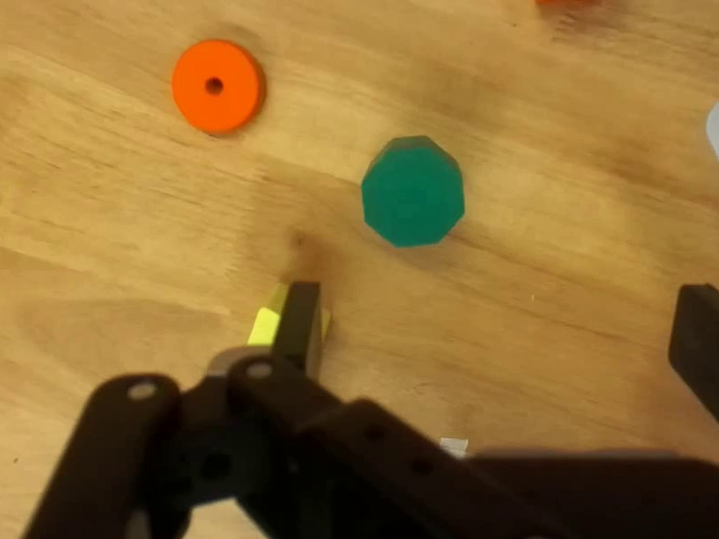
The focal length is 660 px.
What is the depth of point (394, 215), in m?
0.240
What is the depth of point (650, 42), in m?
0.260
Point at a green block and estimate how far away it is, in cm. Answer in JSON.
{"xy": [411, 183], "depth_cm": 23.5}
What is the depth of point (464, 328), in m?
0.291
